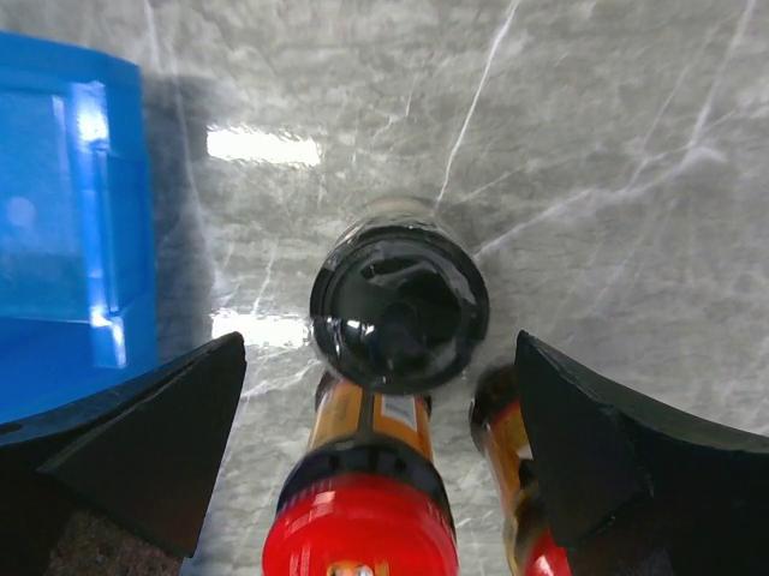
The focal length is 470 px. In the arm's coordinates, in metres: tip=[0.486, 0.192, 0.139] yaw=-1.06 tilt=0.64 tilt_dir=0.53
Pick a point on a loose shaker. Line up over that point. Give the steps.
Loose shaker: at (400, 316)
Going straight down, the gripper lands at: (379, 335)
Offset right in the image ≈ 0.008 m
Offset up in the image ≈ 0.007 m
Image right, in the arm's axes = (cos(yaw), sin(yaw)) = (cos(-1.06), sin(-1.06)) = (0.489, -0.872)
Image up, in the arm's axes = (-sin(yaw), cos(yaw)) = (0.872, 0.489)
Move = offset right × image right + offset up × image up = 0.008 × (0.489, -0.872) + 0.007 × (0.872, 0.489) = (0.010, -0.004) m
Goal = tip + move = (0.486, 0.192) + (0.010, -0.004) = (0.496, 0.188) m
Distance to move = √(0.010² + (-0.004)²) = 0.011 m
Already lined up (within 0.02 m)? 0.011 < 0.02, so yes
